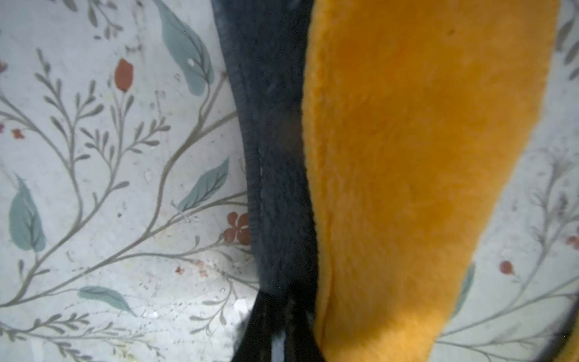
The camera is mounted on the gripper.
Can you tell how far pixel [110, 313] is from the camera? about 9.7cm
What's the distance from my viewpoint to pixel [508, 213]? about 8.6cm
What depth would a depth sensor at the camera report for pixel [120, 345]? about 10.2cm
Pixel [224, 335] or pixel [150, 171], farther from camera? pixel [224, 335]
